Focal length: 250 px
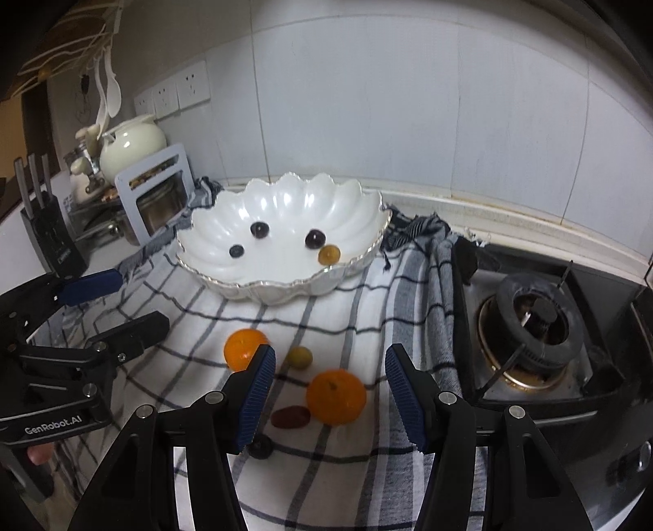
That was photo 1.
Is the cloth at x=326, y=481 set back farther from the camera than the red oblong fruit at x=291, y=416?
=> no
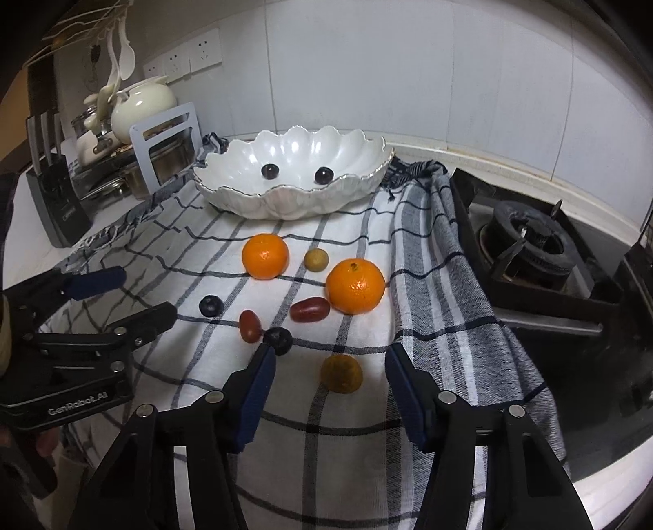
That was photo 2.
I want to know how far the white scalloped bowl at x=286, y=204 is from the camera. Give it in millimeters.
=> about 242 mm
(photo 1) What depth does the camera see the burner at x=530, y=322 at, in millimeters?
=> about 189 mm
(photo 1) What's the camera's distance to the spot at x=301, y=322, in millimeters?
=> about 264 mm
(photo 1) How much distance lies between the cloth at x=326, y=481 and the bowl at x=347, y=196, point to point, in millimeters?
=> about 379 mm
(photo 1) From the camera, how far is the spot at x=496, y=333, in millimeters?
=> about 202 mm
